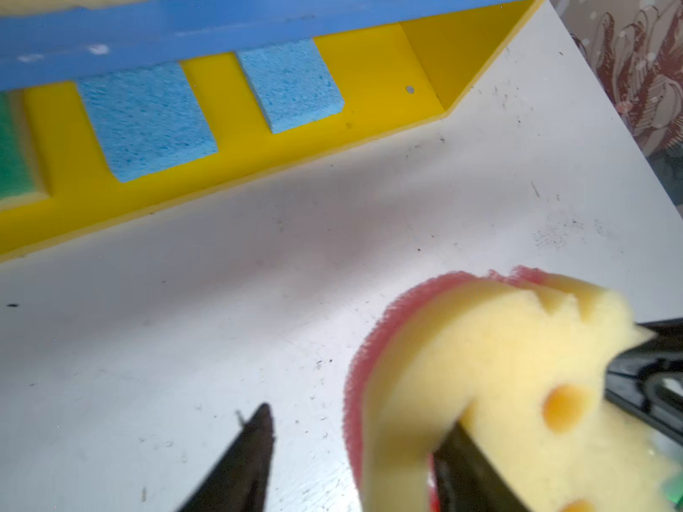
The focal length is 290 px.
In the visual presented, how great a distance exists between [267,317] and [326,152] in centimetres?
15.2

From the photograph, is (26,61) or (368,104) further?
(368,104)

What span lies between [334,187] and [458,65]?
0.552 ft

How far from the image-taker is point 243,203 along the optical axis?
0.26 metres

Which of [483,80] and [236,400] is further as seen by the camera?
[483,80]

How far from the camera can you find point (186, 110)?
0.766 feet

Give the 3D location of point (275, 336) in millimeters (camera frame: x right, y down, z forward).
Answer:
(-54, 62, 241)

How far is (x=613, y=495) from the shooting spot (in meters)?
0.09

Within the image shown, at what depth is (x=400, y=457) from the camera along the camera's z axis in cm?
7.5

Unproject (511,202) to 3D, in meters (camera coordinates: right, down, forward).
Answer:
(0.198, -0.058, 0.327)

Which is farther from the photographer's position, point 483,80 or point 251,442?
point 483,80

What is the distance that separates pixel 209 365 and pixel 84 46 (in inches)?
7.55

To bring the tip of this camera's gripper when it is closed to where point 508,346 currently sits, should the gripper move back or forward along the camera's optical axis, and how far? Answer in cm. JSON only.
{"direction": "back", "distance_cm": 2.0}

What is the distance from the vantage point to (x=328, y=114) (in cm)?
27.7

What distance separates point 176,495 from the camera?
0.676 feet

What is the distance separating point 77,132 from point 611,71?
0.71 meters

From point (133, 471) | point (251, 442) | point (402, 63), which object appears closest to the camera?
point (251, 442)

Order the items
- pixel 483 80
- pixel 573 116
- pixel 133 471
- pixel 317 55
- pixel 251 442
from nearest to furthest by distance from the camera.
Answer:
pixel 251 442 < pixel 133 471 < pixel 317 55 < pixel 483 80 < pixel 573 116

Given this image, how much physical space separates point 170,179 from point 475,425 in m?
0.26

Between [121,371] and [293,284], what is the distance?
0.13 meters

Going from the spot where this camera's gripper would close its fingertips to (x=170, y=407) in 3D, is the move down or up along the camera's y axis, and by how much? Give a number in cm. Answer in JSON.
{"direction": "down", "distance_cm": 5.4}

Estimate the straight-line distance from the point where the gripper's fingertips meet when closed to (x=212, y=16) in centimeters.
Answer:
16.0

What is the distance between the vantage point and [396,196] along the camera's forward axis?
294 mm

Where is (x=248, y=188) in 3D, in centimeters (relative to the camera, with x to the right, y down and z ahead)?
(-8.3, -5.7, 26.0)

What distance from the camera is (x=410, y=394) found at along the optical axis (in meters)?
0.07

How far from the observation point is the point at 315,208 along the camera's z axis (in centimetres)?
27.1

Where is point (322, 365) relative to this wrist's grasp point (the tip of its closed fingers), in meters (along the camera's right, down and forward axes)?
(-0.017, 0.037, 0.149)
